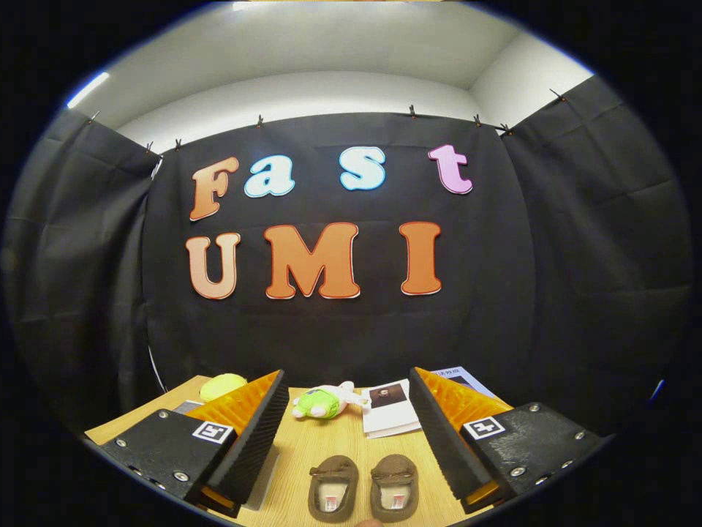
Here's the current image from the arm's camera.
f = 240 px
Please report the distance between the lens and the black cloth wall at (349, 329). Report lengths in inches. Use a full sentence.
The range from the camera to the black cloth wall at (349, 329) is 32.8in.

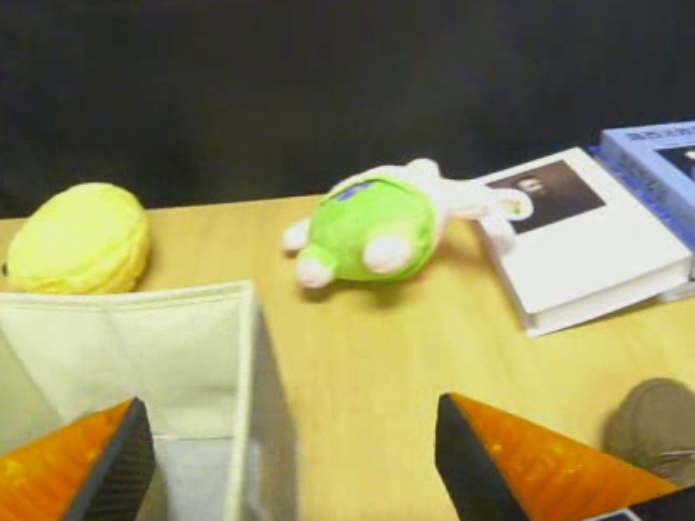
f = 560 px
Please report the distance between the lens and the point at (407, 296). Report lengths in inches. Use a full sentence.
The range from the camera to the point at (407, 296) is 21.4in.

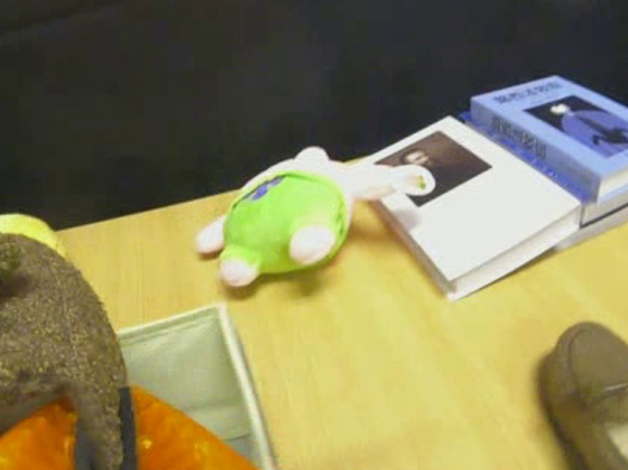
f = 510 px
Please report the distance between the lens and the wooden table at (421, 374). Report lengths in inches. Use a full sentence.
The range from the camera to the wooden table at (421, 374) is 16.2in.

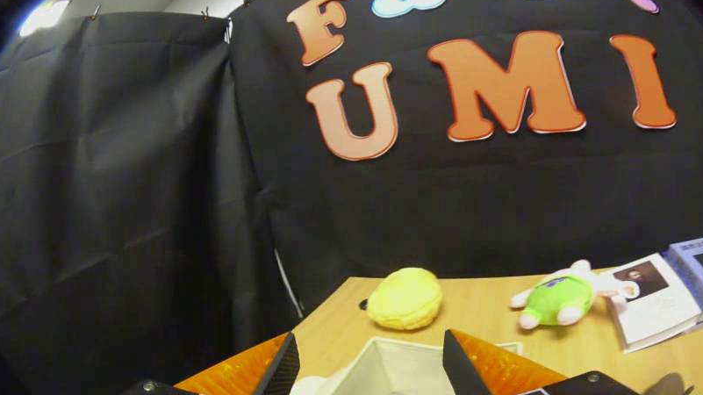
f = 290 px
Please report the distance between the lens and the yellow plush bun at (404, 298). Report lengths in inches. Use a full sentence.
The range from the camera to the yellow plush bun at (404, 298) is 19.8in.

